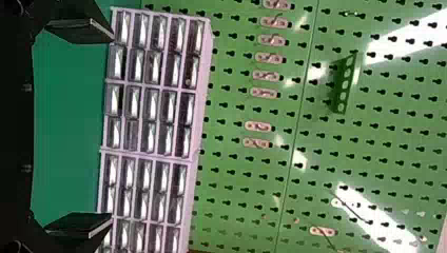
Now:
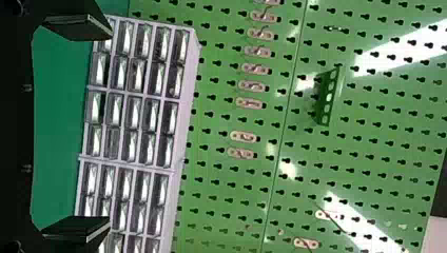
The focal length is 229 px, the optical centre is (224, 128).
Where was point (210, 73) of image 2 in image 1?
[223, 63]
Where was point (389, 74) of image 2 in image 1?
[408, 59]
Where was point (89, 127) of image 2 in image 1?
[108, 119]
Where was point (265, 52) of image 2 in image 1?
[279, 40]
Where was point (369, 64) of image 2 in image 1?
[387, 50]
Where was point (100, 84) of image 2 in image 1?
[118, 78]
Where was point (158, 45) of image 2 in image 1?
[174, 37]
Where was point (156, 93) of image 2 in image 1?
[173, 84]
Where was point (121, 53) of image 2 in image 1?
[138, 45]
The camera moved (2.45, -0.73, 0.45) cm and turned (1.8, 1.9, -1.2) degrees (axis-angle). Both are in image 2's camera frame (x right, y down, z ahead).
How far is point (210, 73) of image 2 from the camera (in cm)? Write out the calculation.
In image 1: (223, 63)
Lens distortion: small
Without the rotation = (223, 63) rotated by (-1.8, -1.9, 1.2) degrees = (217, 71)
Shift in x = 217 - 210 = 7 px, too small to triangulate
Estimated depth ≈ 76.0 cm
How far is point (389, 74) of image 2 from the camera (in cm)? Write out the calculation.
In image 1: (408, 59)
Lens distortion: small
Without the rotation = (408, 59) rotated by (-1.8, -1.9, 1.2) degrees = (396, 72)
Shift in x = 396 - 389 = 7 px, too small to triangulate
Estimated depth ≈ 76.6 cm
